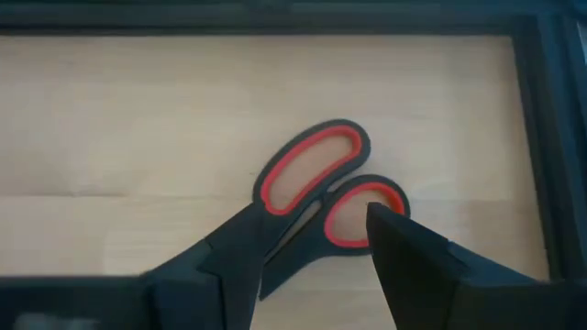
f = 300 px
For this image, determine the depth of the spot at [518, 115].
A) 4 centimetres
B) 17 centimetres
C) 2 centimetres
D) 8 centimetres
B
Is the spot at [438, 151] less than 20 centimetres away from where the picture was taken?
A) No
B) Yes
B
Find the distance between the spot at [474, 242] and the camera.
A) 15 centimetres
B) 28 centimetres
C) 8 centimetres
A
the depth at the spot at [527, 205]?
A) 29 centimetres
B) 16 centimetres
B
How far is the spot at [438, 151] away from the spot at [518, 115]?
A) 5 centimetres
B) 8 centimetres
A
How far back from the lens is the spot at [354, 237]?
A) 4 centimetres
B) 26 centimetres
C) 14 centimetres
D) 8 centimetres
C
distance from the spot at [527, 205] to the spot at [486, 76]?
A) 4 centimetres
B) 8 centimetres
B
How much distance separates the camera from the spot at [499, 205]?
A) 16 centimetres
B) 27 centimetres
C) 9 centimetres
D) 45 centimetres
A
